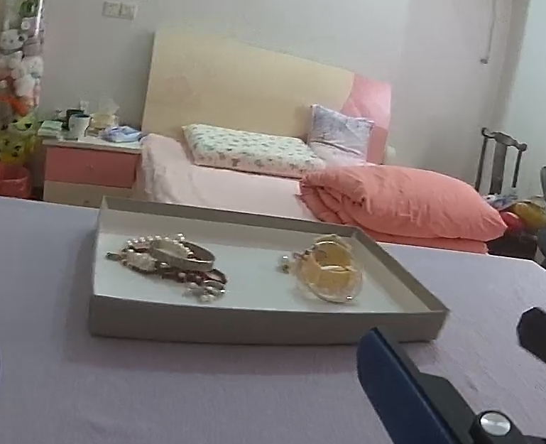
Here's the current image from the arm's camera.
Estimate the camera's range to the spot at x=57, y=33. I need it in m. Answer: I'd estimate 1.892 m.
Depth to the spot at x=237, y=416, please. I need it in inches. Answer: It's roughly 10.1 in from the lens.
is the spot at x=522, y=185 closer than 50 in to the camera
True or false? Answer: False.
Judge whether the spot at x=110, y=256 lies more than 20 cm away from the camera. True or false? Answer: True.
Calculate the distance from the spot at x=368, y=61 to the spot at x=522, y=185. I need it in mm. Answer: Approximately 1424 mm.
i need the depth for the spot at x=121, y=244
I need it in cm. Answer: I'd estimate 42.9 cm.
